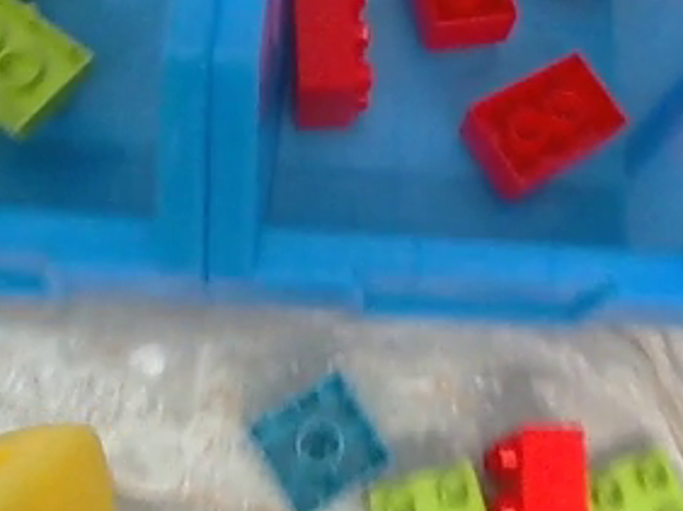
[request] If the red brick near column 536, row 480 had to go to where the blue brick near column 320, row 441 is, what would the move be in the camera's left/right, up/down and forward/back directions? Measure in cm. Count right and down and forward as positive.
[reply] -6.2, -0.9, 0.6
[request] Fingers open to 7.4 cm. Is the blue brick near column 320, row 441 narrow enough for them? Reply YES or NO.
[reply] YES
